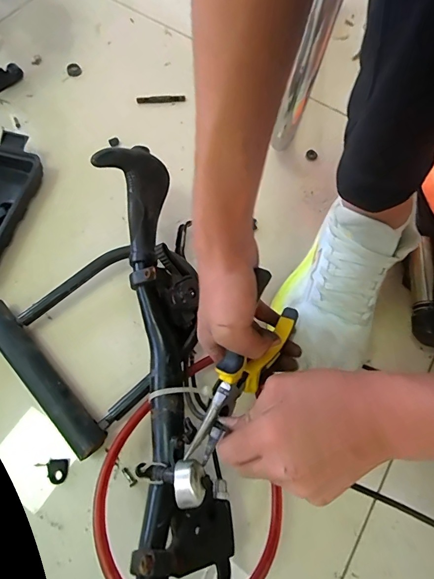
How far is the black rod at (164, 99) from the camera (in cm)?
54.9
